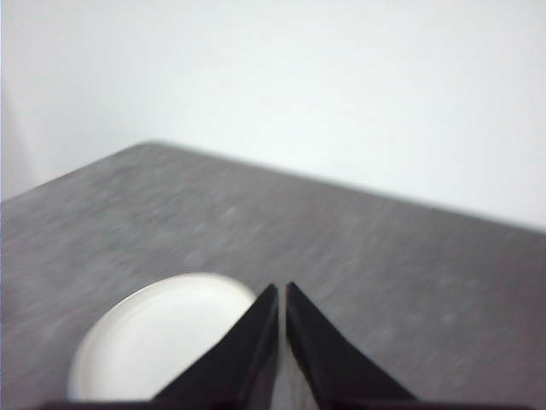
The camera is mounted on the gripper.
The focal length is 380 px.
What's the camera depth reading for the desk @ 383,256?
59.7 centimeters
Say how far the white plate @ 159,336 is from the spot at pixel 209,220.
26.3 centimeters
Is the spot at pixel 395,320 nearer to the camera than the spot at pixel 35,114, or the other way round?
the spot at pixel 395,320
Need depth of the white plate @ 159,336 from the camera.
46.5 centimeters
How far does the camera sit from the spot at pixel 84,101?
105.1 centimeters
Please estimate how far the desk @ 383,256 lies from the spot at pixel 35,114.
115.6 centimeters
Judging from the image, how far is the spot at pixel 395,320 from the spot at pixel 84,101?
97.9 centimeters
